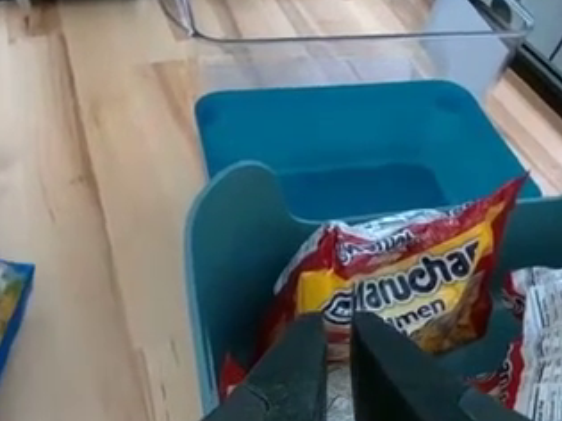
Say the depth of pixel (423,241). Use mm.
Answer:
256
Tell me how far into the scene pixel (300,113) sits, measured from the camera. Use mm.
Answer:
386
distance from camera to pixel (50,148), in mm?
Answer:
412
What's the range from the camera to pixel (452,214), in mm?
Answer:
261
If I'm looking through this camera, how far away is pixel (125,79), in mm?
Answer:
476
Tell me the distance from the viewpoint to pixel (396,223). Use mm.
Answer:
257
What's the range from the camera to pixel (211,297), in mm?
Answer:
240
